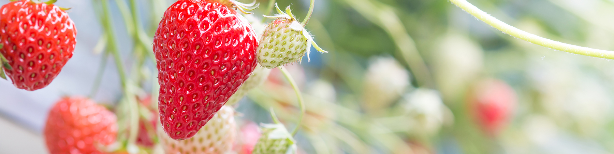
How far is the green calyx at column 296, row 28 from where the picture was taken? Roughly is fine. About 165 millimetres
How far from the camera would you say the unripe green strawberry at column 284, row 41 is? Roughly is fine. About 164 millimetres
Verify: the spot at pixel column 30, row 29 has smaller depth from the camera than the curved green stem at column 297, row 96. Yes
